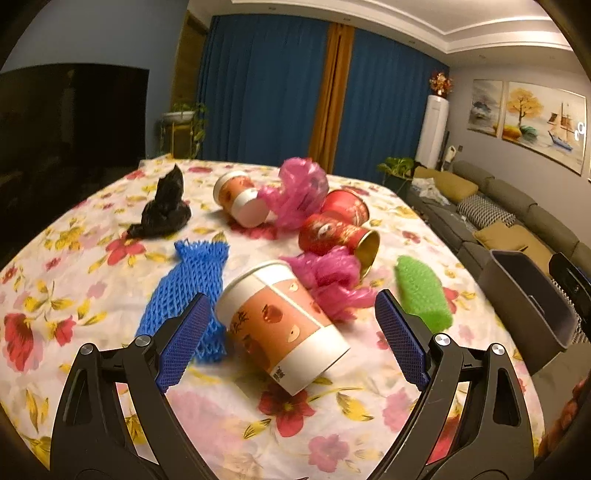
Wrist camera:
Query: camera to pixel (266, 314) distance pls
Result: 13.0 cm
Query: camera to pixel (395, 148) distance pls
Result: 291.0 cm
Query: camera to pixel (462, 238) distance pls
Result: 135.7 cm
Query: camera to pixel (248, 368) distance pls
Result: 14.7 cm
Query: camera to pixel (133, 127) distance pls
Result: 117.3 cm
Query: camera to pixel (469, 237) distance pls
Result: 137.1 cm
